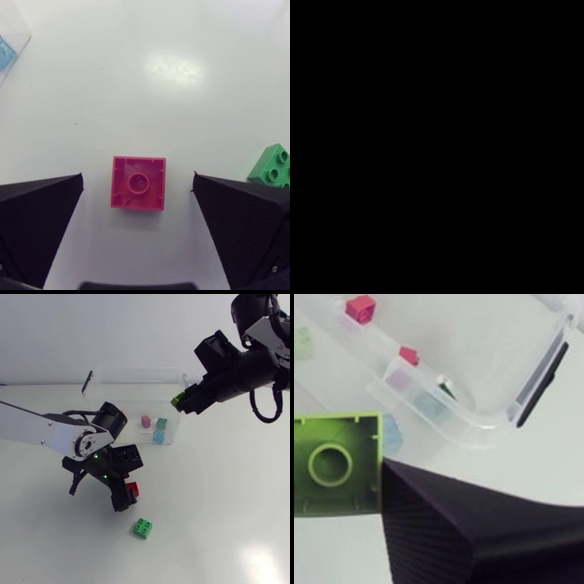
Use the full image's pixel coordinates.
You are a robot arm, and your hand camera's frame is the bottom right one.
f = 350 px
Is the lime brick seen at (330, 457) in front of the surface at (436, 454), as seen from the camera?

Yes.

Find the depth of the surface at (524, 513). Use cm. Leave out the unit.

5.9

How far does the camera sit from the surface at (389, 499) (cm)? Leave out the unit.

9.2

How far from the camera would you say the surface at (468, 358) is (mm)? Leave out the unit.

378

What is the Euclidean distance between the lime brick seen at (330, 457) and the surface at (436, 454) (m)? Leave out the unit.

0.264

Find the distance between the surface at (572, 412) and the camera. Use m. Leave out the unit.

0.455

